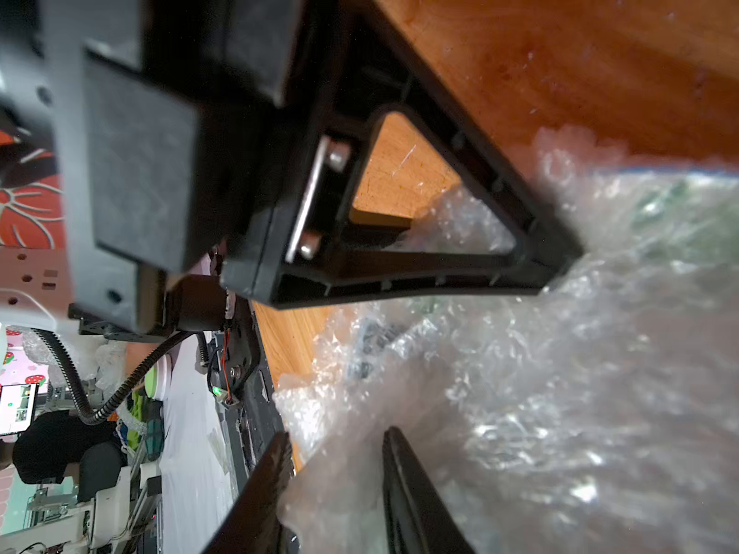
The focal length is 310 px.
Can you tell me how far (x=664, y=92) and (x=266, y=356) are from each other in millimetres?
309

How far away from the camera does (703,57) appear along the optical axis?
10.3cm

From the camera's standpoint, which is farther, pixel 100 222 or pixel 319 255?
pixel 319 255

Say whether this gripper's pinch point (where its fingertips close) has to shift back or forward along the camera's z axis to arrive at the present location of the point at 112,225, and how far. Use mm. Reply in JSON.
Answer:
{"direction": "back", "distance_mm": 44}

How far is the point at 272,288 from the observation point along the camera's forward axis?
0.255 feet

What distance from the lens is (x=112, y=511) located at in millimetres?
816

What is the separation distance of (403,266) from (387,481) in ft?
0.19

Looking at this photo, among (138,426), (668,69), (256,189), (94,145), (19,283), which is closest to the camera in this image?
(94,145)

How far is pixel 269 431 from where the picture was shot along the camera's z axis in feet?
0.93

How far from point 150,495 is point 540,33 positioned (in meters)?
0.89

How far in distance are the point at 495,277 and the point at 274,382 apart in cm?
23.9

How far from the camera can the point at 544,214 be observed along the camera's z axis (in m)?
0.09

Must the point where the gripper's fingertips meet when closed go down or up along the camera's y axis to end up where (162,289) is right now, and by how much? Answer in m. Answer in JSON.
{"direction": "up", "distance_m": 0.047}

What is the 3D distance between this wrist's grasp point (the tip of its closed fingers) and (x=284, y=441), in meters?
0.02

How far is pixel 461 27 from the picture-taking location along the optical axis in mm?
166

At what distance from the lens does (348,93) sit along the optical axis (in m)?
0.07

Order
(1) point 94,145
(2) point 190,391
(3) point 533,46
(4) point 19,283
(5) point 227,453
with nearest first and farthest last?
(1) point 94,145 → (3) point 533,46 → (4) point 19,283 → (5) point 227,453 → (2) point 190,391

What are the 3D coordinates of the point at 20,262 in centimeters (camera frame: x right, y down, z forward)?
(-30.5, -1.2, 24.0)

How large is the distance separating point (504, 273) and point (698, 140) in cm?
6.7

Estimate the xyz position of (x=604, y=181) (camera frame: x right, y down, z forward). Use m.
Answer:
(0.069, -0.027, 0.099)

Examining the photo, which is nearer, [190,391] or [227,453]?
[227,453]

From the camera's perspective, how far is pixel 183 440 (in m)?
0.51

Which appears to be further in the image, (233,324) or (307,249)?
(233,324)

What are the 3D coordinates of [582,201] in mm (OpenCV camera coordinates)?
(64, -22, 102)

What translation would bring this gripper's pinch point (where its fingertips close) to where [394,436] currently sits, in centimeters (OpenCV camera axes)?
(1.6, -0.7, -0.5)

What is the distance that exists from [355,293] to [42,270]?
32.7 centimetres

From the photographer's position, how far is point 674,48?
0.353ft
